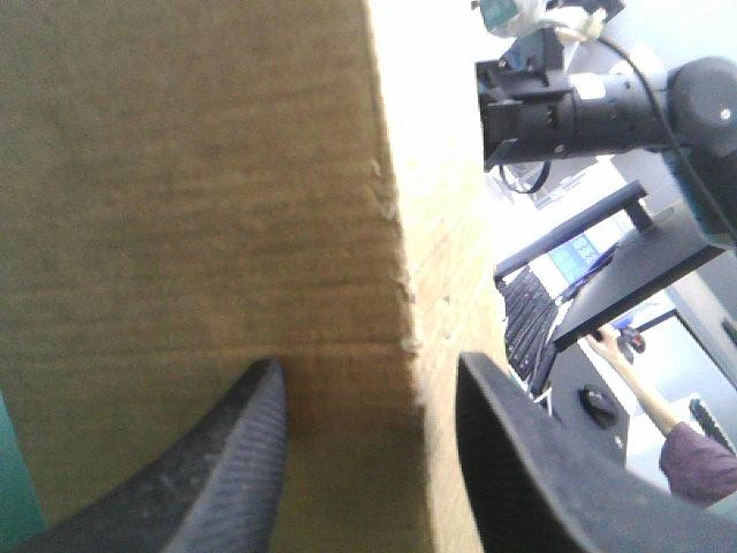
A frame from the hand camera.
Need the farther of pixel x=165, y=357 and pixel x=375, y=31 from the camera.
pixel x=165, y=357
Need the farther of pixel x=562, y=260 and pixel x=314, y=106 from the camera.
pixel x=562, y=260
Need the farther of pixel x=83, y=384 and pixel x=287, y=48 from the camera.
pixel x=83, y=384
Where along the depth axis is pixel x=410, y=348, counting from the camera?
0.109 m
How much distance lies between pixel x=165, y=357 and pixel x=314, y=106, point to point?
0.063 m
